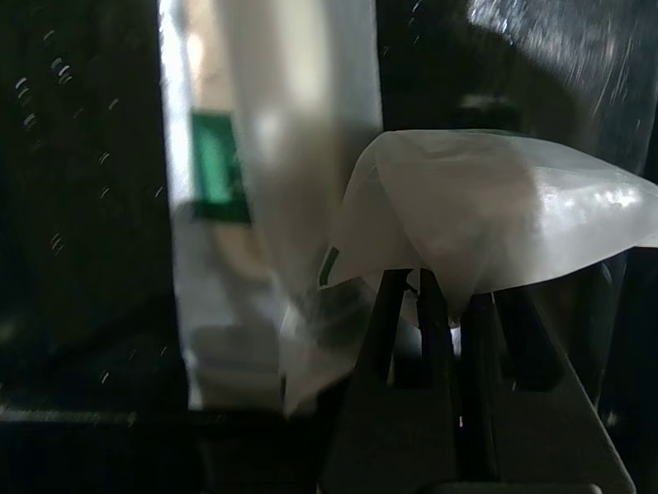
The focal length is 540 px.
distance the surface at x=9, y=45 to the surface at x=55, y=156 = 1.1 inches
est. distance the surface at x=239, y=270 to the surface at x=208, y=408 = 1.9 inches
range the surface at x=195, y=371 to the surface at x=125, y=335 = 0.9 inches
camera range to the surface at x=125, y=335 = 6.4 inches
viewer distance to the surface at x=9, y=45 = 5.5 inches
